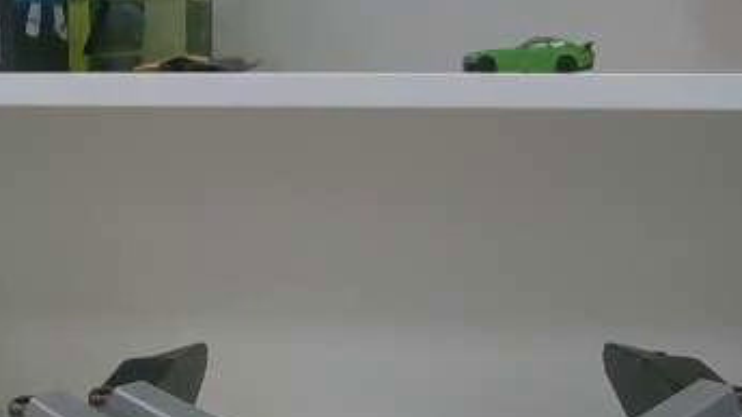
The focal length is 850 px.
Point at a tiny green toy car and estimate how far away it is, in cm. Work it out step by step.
Pixel: (525, 55)
Endpoints: (466, 55), (596, 55)
Size in the image = 596 - 466 = 130 px
Real size ≈ 8.0 cm
Depth = focal length · real size / size in the image = 850 · 8.0 / 130 = 52.3 cm
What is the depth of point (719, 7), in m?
0.652
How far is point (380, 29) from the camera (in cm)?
68.2
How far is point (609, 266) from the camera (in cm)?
68.0
